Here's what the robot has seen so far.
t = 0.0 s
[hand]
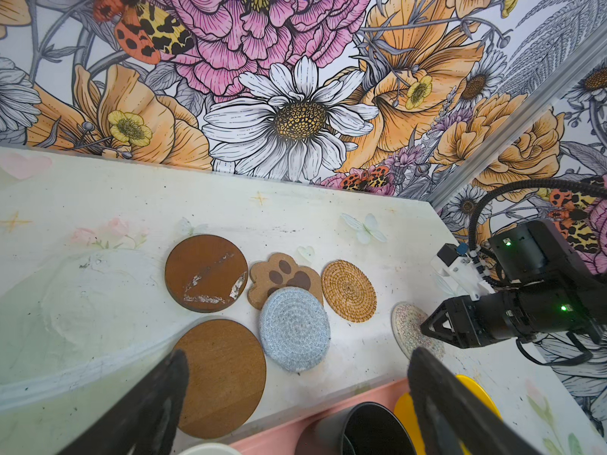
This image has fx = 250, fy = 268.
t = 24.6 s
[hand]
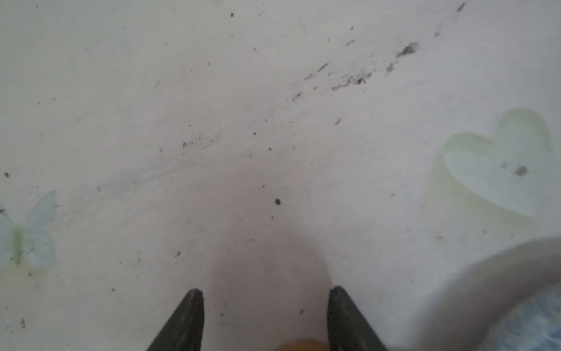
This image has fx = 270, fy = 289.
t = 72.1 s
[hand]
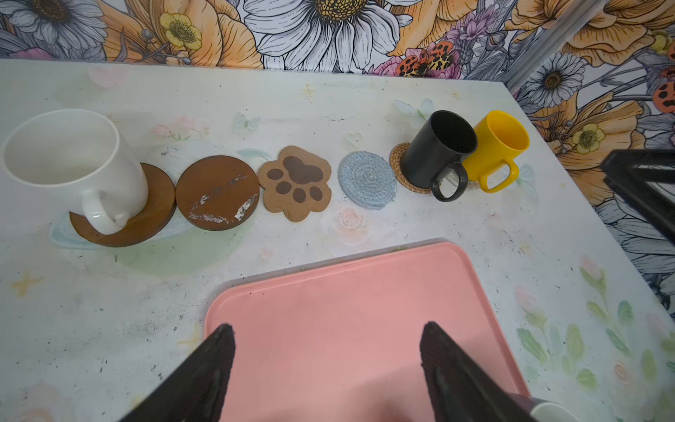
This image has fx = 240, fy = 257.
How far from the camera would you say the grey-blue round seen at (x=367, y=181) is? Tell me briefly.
Roughly 40.6cm.

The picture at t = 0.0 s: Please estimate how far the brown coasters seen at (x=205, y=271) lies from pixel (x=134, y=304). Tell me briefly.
~8.6cm

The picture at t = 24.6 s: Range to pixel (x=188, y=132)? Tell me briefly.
Roughly 10.8cm from the viewpoint.

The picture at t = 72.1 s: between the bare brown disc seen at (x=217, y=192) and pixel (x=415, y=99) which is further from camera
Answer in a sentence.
Pixel (x=415, y=99) is deeper.

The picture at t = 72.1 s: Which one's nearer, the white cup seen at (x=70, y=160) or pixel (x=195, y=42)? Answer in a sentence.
It looks like the white cup seen at (x=70, y=160) is nearer.

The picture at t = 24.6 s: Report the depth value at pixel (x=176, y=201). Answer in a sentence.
Its depth is about 10.9cm.

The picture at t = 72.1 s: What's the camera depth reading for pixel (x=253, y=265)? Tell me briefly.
Looks like 31.1cm.

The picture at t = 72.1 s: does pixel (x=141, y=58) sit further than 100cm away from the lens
no

